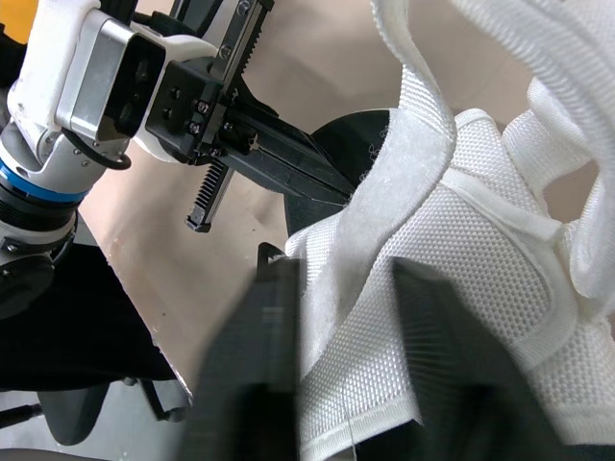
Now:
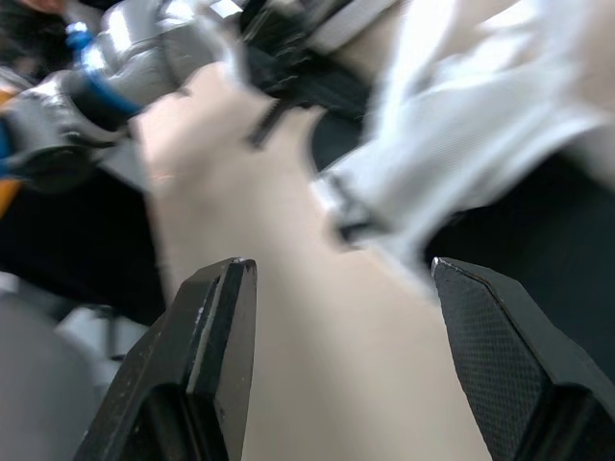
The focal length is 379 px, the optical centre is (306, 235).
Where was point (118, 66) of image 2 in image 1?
[24, 155]
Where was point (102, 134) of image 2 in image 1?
[47, 237]
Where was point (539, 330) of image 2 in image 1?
on the gripper
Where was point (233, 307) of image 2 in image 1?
on the gripper
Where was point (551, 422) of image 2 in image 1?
on the gripper
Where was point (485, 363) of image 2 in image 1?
on the gripper
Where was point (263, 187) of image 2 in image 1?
[243, 217]
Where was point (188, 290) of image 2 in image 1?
on the gripper
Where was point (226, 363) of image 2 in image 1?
on the gripper
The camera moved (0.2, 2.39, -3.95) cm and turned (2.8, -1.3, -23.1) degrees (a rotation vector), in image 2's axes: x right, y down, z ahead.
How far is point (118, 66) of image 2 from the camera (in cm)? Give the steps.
Match in image 1: (24, 155)
Lens distortion: small
With the camera's turn undone = (24, 155) rotated by (-2.8, 1.3, 23.1) degrees = (90, 76)
Disparity in x = 90 - 118 = -28 px
Pixels from centre = 90 - 306 = -216 px
Depth = (focal length * move right - pixels from centre * move ahead) / disparity = (379 * 0.2 - (-216) * (-3.95)) / (-28) = (75.8 - 853.2) / (-28) = -777.4 / (-28) = 27.8 cm
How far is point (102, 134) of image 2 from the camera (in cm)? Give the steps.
Match in image 1: (47, 237)
Lens distortion: small
With the camera's turn undone = (47, 237) rotated by (-2.8, 1.3, 23.1) degrees = (76, 157)
Disparity in x = 76 - 102 = -26 px
Pixels from centre = 76 - 306 = -230 px
Depth = (focal length * move right - pixels from centre * move ahead) / disparity = (379 * 0.2 - (-230) * (-3.95)) / (-26) = (75.8 - 908.5) / (-26) = -832.7 / (-26) = 32.0 cm
